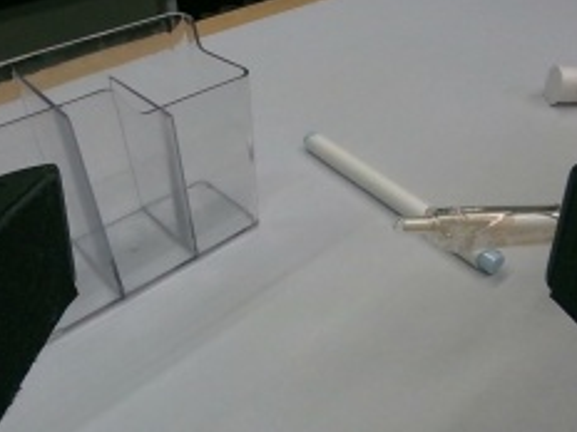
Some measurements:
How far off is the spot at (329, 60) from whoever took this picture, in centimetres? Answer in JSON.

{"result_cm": 46.5}

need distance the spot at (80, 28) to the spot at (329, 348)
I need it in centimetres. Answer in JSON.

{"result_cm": 185.4}

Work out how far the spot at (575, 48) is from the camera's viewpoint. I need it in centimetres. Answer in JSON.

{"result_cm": 45.9}

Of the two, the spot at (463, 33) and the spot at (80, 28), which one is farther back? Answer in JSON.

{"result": "spot at (80, 28)"}

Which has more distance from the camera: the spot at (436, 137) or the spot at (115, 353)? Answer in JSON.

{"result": "spot at (436, 137)"}

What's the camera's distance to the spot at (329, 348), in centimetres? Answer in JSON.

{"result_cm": 22.4}

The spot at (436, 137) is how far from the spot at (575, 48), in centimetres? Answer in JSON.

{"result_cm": 20.0}

